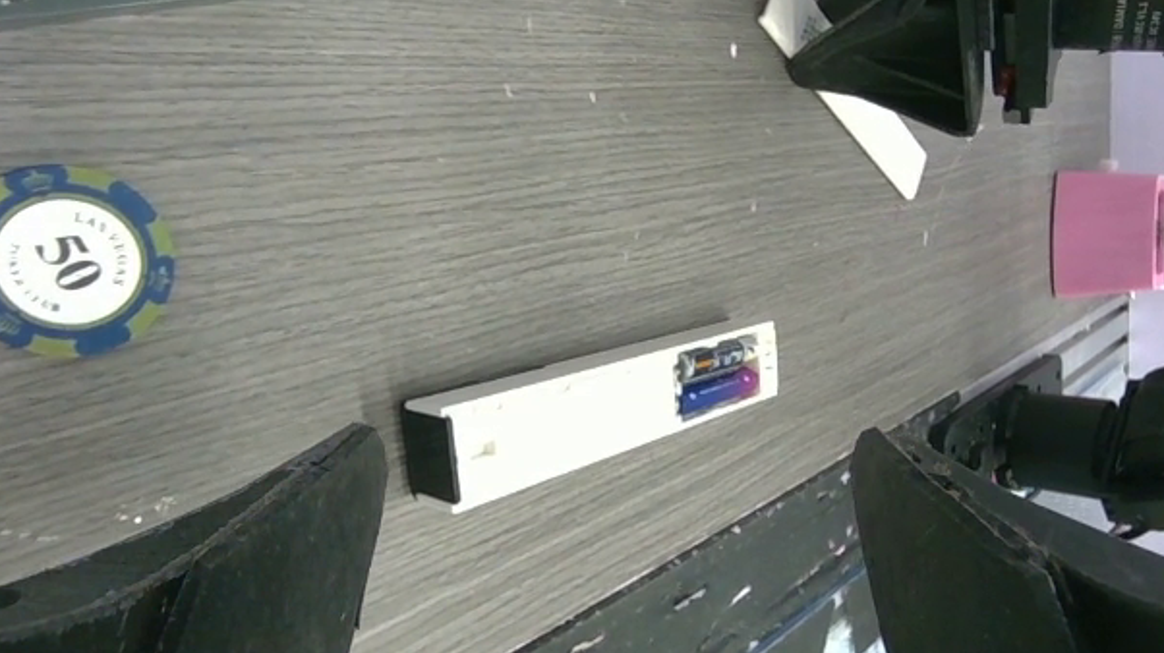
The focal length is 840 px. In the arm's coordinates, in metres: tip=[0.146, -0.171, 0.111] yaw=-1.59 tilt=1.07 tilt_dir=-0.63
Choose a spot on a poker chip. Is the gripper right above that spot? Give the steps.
Poker chip: pixel (58, 234)
Going straight down, the gripper lands at: (346, 386)
Error right in the image ≈ -0.064 m
Error up in the image ≈ 0.038 m
Image right, in the arm's axes = (cos(yaw), sin(yaw)) = (cos(-1.59), sin(-1.59)) = (-0.019, -1.000)
Image up, in the arm's axes = (-sin(yaw), cos(yaw)) = (1.000, -0.019)
Move = error right * image right + error up * image up = -0.064 * (-0.019, -1.000) + 0.038 * (1.000, -0.019) = (0.039, 0.063) m
Target = tip + move = (0.146, -0.171) + (0.039, 0.063) = (0.185, -0.108) m
Length of the move = sqrt(0.039^2 + 0.063^2) = 0.074 m
Lined up (within 0.02 m)? 0.074 >= 0.02, so no
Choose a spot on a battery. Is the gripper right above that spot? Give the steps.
Battery: pixel (724, 389)
Going straight down, the gripper lands at: (346, 386)
Error right in the image ≈ 0.132 m
Error up in the image ≈ -0.011 m
Image right, in the arm's axes = (cos(yaw), sin(yaw)) = (cos(-1.59), sin(-1.59)) = (-0.019, -1.000)
Image up, in the arm's axes = (-sin(yaw), cos(yaw)) = (1.000, -0.019)
Move = error right * image right + error up * image up = 0.132 * (-0.019, -1.000) + (-0.011) * (1.000, -0.019) = (-0.014, -0.132) m
Target = tip + move = (0.146, -0.171) + (-0.014, -0.132) = (0.132, -0.303) m
Length of the move = sqrt((-0.014)^2 + (-0.132)^2) = 0.133 m
Lined up (within 0.02 m)? 0.133 >= 0.02, so no
